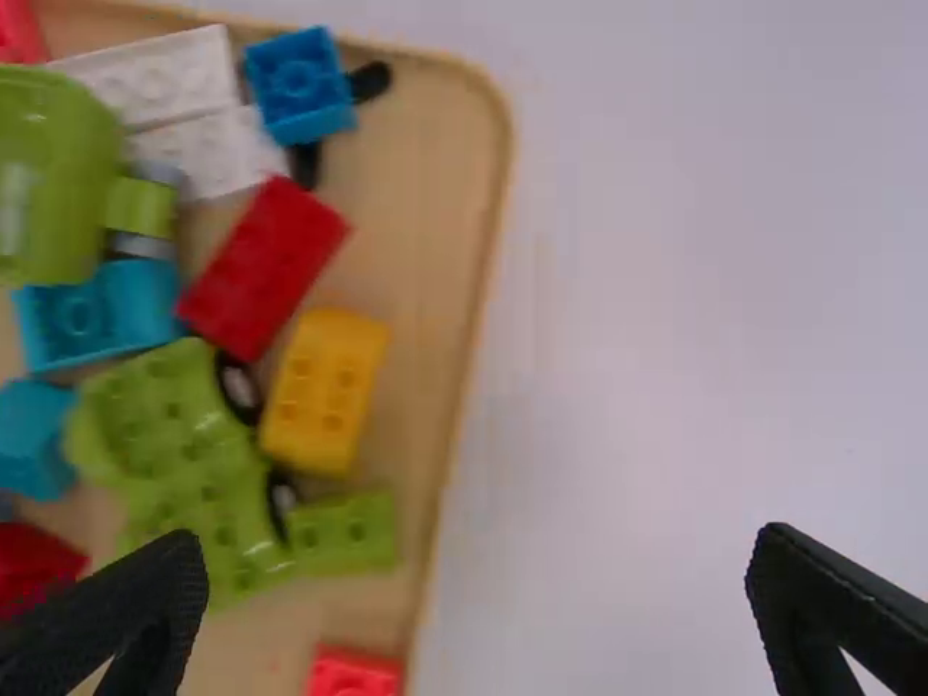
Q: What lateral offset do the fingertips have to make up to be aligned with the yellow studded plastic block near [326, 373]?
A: 5.4 cm to the left
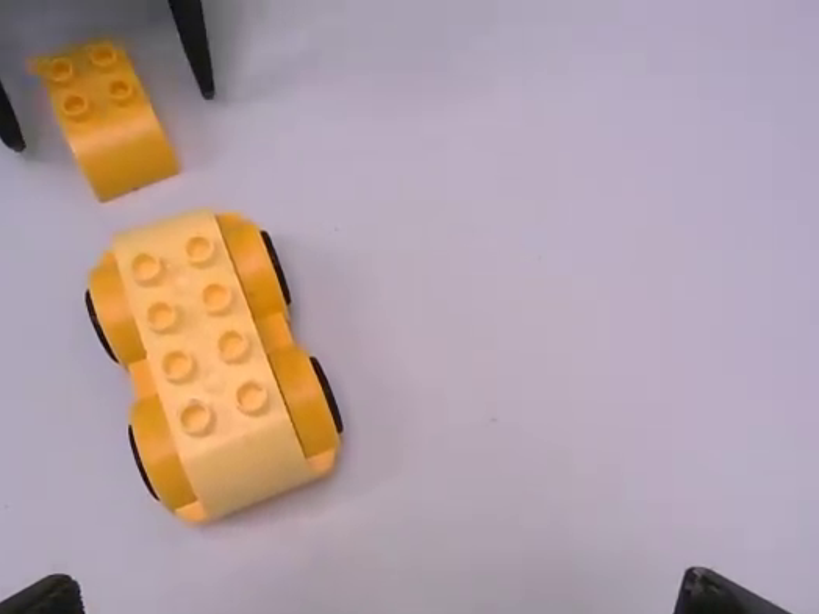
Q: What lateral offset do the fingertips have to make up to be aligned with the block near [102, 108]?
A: 9.8 cm to the left
